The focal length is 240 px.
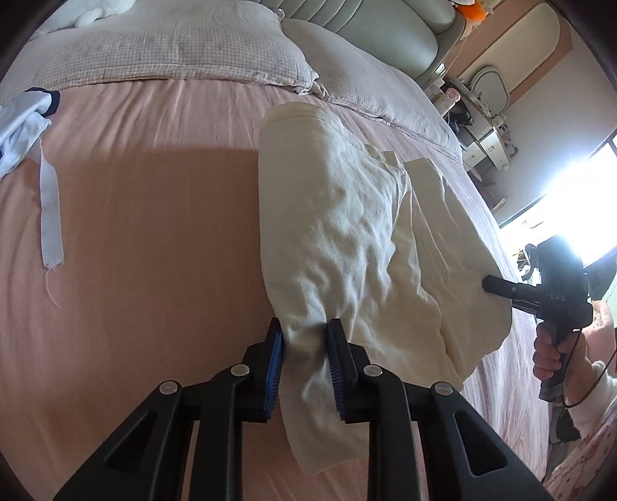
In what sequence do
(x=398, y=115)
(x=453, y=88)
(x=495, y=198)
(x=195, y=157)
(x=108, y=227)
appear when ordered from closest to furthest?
(x=108, y=227) < (x=195, y=157) < (x=398, y=115) < (x=453, y=88) < (x=495, y=198)

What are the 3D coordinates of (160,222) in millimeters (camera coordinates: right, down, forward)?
(-92, -25, 129)

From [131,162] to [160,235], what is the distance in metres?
0.075

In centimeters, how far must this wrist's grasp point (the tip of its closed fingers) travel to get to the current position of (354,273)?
4.0

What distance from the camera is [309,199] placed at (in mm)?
128

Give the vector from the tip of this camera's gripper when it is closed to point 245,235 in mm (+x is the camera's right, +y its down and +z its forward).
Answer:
(-40, -53, 25)

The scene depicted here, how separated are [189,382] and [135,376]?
3.0 cm

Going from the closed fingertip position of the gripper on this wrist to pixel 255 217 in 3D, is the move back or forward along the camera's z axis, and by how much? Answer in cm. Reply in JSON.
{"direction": "forward", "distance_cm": 3.5}

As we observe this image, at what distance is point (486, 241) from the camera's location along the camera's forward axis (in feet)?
1.421

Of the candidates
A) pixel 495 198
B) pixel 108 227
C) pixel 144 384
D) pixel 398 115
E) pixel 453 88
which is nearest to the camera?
pixel 144 384

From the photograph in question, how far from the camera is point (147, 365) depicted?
3.68 inches

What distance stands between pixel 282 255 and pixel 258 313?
1.65 inches

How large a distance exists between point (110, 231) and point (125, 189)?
35mm

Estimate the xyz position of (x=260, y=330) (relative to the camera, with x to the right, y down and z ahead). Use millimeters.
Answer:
(-26, 40, 133)

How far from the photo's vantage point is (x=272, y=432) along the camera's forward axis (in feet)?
0.353

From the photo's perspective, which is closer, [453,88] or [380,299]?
[380,299]

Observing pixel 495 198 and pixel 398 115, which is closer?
pixel 398 115

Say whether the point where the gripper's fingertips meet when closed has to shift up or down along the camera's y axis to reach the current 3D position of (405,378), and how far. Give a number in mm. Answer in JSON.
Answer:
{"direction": "down", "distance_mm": 47}

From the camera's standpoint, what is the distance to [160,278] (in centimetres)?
11.7

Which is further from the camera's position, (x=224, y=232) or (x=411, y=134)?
(x=411, y=134)

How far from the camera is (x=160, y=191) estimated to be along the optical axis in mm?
137

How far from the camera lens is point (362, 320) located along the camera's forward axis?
0.139m

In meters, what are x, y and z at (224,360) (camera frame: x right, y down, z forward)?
(-0.044, 0.053, 0.116)

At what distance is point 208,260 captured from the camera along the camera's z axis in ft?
0.444

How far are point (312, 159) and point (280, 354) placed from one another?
0.110 meters

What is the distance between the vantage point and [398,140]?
0.413 m

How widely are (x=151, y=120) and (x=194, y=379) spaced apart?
0.711 feet
